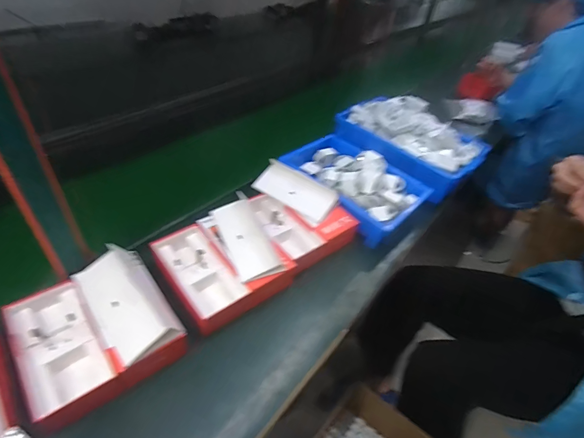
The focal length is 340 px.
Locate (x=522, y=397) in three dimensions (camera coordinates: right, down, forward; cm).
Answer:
(61.4, 47.6, 90.1)

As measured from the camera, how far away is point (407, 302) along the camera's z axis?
115.3 cm

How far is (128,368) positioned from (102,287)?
0.124 meters

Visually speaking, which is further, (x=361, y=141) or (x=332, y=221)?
(x=361, y=141)

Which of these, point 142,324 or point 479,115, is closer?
point 142,324

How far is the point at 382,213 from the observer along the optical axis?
712mm

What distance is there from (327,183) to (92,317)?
0.508m

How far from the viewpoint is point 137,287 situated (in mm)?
467

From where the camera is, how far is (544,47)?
44.18 inches

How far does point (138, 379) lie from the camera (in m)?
0.463

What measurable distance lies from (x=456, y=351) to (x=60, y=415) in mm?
1033

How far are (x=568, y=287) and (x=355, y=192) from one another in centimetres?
59.4

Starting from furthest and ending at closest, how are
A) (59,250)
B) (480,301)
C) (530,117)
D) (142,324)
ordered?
(530,117) > (480,301) > (59,250) > (142,324)

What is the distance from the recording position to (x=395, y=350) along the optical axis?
1.146 metres

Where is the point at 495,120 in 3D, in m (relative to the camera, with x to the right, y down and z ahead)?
(0.787, -0.382, 1.311)

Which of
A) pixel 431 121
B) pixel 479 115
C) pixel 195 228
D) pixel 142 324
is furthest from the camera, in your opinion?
pixel 479 115

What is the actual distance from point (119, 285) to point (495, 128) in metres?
1.365

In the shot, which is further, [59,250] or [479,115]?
[479,115]

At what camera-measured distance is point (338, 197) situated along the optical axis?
693 mm

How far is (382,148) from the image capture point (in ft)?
2.904

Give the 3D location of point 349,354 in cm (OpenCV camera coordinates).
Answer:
(20.5, 47.9, 119.6)

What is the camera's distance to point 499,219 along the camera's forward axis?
178.2 centimetres

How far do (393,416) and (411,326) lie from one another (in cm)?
27.8
